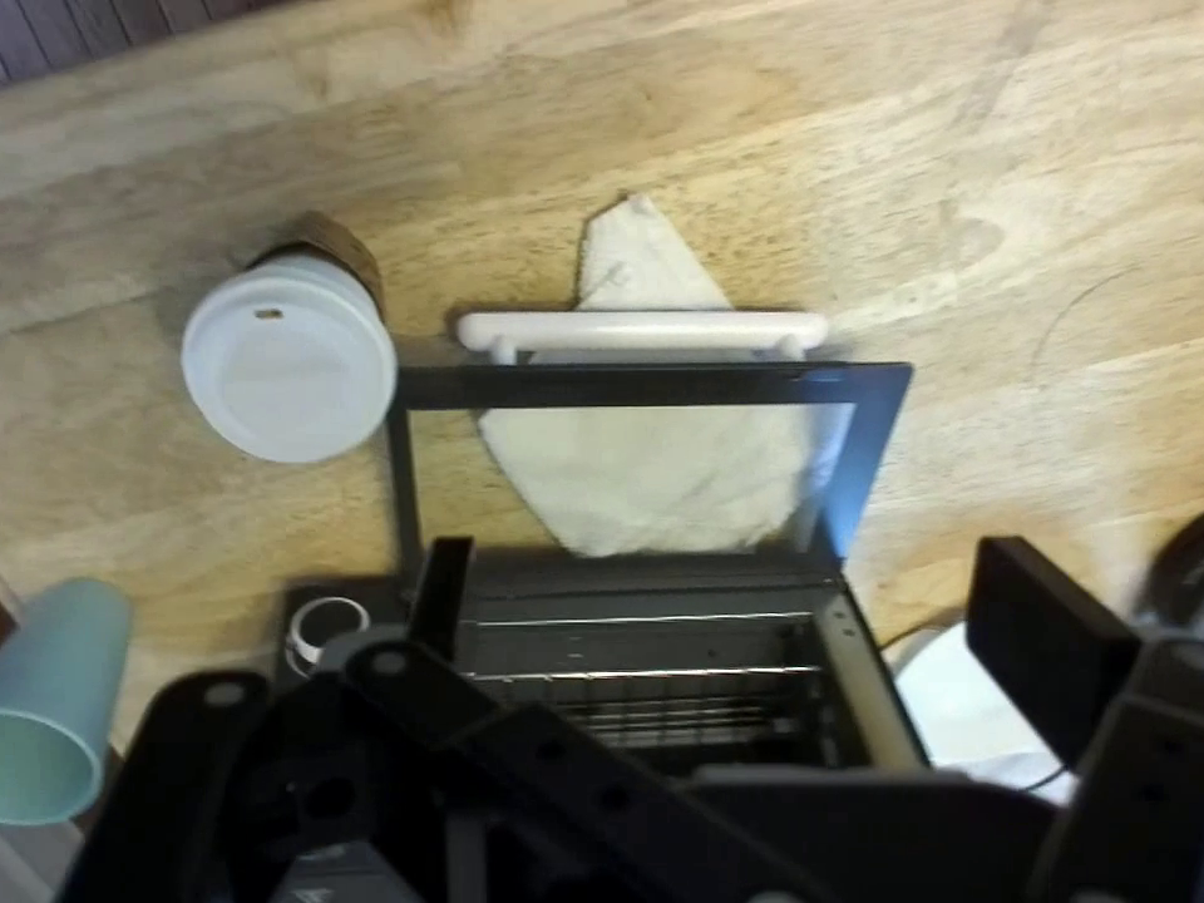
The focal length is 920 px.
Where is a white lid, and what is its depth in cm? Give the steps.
Location: (287, 340)
Opposite edges: (247, 272), (331, 456)
Apparent size = sqrt((331 - 247)^2 + (456 - 272)^2) = 202 px
Real size: about 8.7 cm
Depth = focal length * real size / apparent size = 920 * 8.7 / 202 = 39.6 cm
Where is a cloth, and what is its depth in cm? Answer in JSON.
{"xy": [638, 478], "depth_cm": 55.2}
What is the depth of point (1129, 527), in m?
0.649
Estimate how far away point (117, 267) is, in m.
0.482
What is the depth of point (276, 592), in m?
0.599
